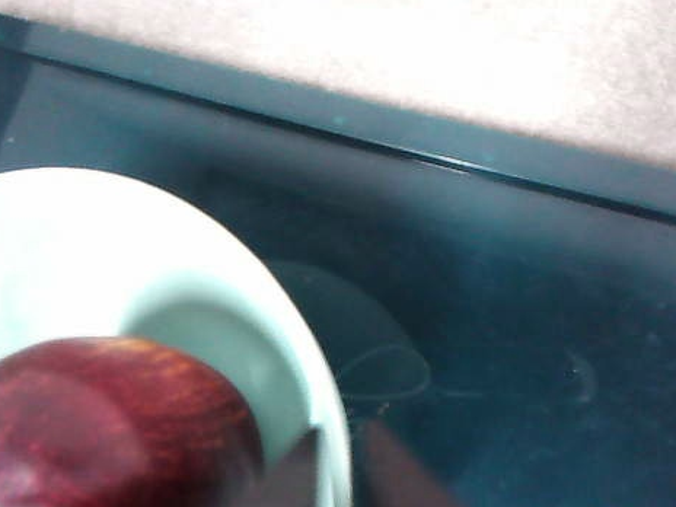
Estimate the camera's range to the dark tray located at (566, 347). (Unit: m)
Maybe 0.147 meters.

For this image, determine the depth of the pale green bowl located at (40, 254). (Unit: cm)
About 14.5 centimeters from the camera.

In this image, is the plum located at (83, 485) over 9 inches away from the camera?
Nope

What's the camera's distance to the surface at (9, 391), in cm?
It's about 12.0 centimeters away.

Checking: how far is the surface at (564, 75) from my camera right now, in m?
I'd estimate 0.161 meters.

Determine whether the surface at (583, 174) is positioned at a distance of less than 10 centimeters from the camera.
Nope

